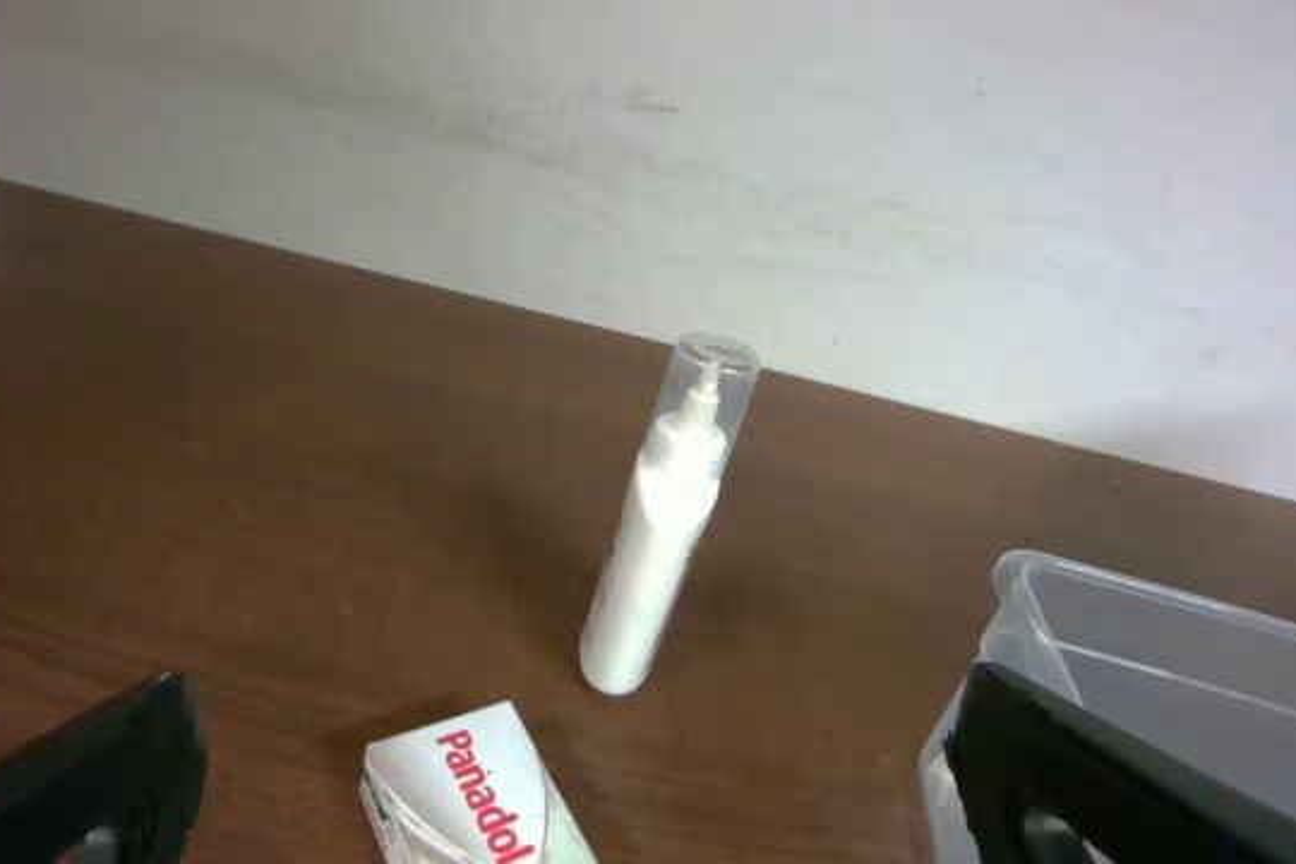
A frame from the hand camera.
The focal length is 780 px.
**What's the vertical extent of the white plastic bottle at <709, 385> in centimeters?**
I'd say 14.2 centimetres.

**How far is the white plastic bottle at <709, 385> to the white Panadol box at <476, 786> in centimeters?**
Looks like 14.4 centimetres.

